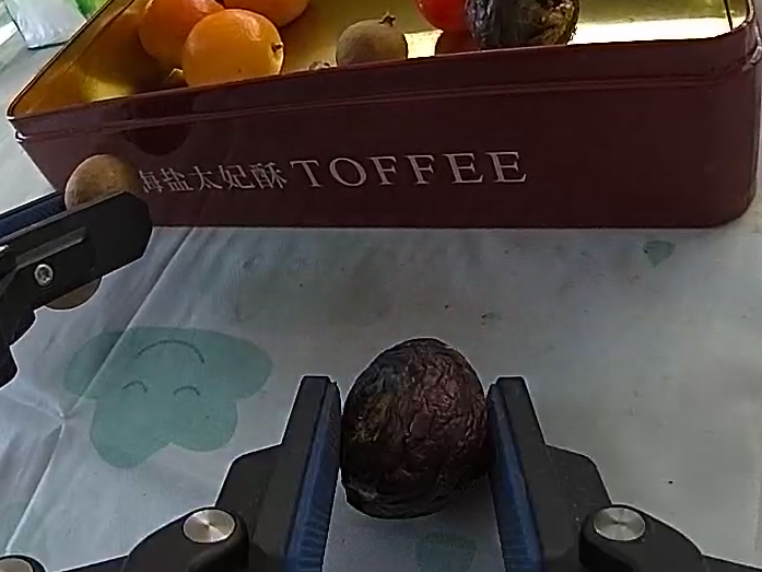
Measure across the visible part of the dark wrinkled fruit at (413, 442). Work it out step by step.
True span ≈ 3.2 cm
Edges: (413, 339), (413, 517)
Span in the image = 517 − 339 = 178 px
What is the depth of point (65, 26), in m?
0.38
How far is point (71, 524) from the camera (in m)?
0.14
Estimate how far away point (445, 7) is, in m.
0.23
